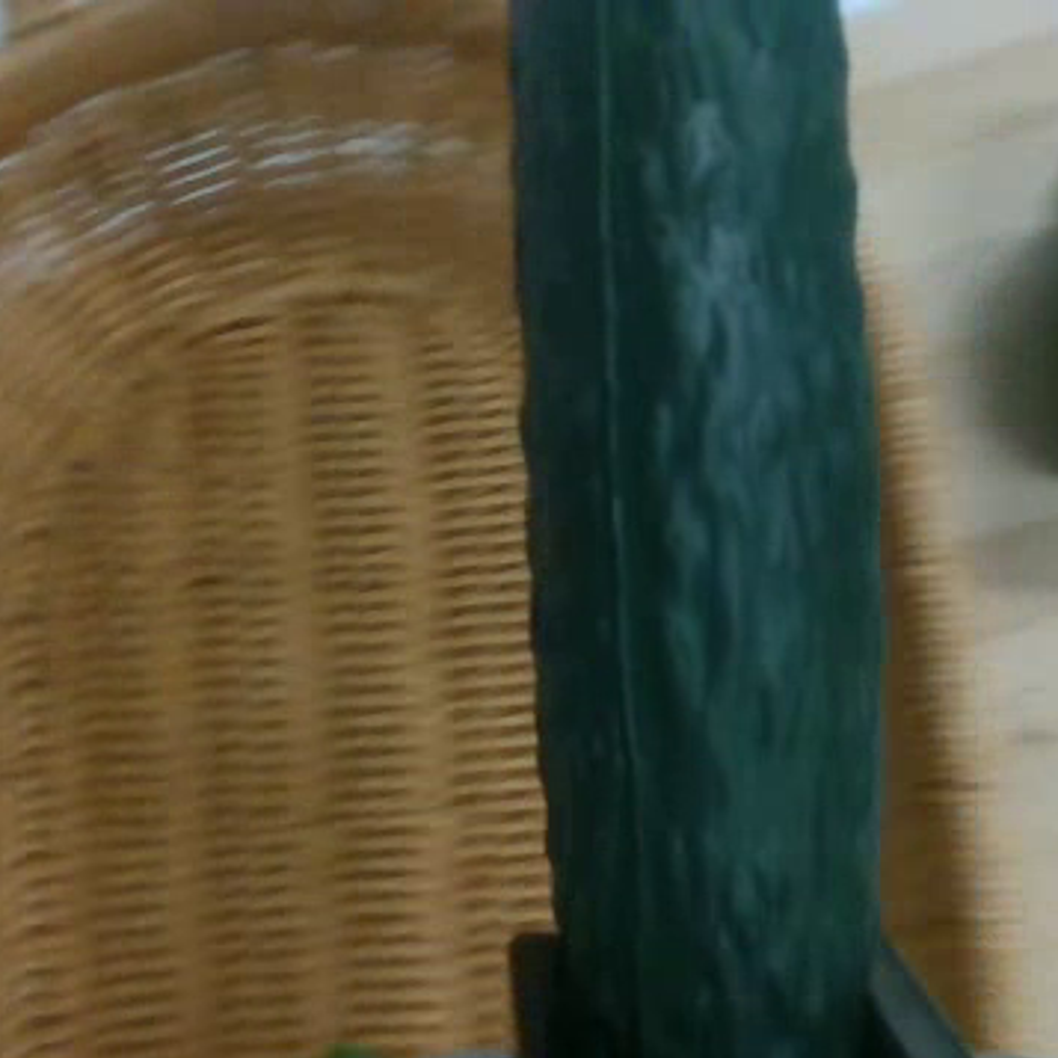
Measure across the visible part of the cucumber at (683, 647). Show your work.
True size: about 2.9 cm
Endpoints: (538, 654), (884, 639)
Apparent size = sqrt((884 - 538)^2 + (654 - 639)^2) = 346 px
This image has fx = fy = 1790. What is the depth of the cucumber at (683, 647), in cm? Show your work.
Distance from the camera = focal length * true size / apparent size = 1790 * 2.9 / 346 = 15.0 cm
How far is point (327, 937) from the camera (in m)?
0.417
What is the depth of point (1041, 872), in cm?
40.1
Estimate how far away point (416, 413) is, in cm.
44.3
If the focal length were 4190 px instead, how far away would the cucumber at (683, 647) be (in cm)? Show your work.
Distance from the camera = focal length * true size / apparent size = 4190 * 2.9 / 346 = 35.1 cm
